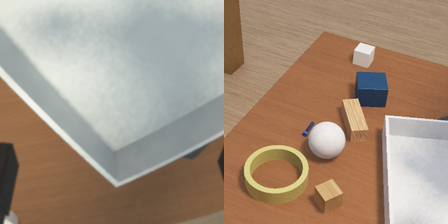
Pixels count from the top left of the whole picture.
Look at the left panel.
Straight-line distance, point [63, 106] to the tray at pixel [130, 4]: 9.7 cm.
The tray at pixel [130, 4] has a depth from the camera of 20.4 cm.
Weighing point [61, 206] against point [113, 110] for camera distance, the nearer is point [113, 110].
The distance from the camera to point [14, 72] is 19.5 cm.
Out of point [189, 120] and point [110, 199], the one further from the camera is point [110, 199].
